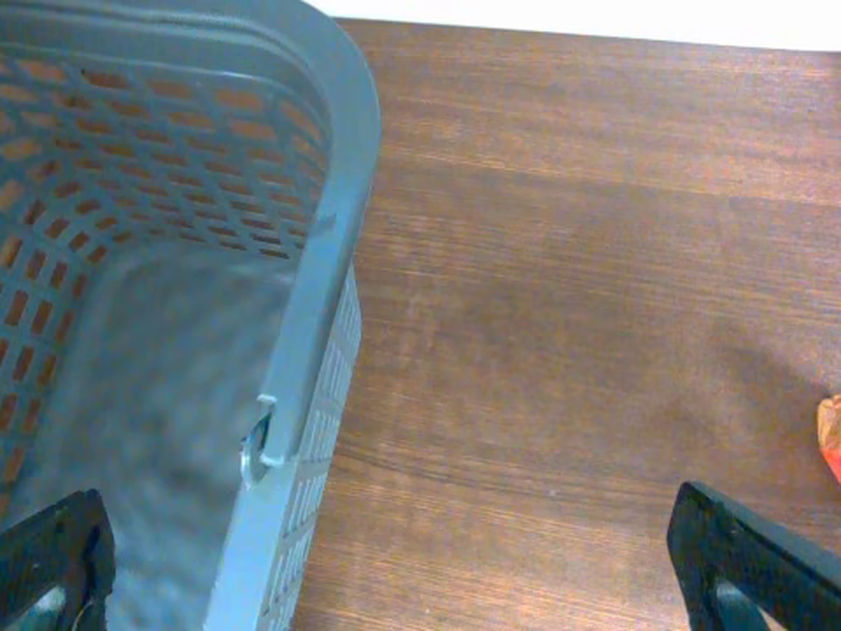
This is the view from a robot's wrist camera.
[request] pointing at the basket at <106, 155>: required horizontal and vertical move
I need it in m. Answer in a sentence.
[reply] The in-plane displacement between the gripper axis and the basket at <106, 155> amounts to 0.179 m to the left and 0.008 m up.
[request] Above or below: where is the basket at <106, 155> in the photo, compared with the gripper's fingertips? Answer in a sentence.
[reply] In the photo, the basket at <106, 155> is above the gripper's fingertips.
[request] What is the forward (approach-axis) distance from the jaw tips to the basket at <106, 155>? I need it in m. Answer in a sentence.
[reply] Along the tool axis, the basket at <106, 155> sits beyond the tool tip by 0.289 m.
